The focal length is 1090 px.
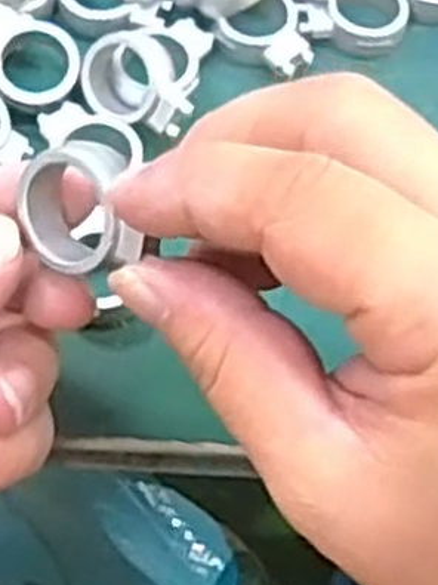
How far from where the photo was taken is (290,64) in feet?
1.046

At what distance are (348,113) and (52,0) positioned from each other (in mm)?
164

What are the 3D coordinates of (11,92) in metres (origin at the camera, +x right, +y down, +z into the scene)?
(-0.058, -0.056, 0.302)

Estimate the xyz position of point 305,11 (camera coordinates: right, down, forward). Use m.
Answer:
(0.026, -0.085, 0.325)

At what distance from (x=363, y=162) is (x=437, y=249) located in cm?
2.4

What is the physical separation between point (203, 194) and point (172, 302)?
0.080 feet

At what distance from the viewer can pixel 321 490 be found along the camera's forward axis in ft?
0.626

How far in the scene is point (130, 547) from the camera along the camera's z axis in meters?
0.403

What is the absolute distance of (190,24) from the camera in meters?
0.324

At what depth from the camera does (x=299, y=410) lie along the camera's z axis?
0.193 meters

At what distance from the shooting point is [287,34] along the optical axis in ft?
1.060

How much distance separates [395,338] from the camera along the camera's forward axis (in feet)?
0.567

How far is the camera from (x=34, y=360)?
0.228 m

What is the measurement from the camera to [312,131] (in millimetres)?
190

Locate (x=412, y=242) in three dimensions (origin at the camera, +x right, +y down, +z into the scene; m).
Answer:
(0.030, -0.008, 0.171)

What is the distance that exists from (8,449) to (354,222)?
9.2cm
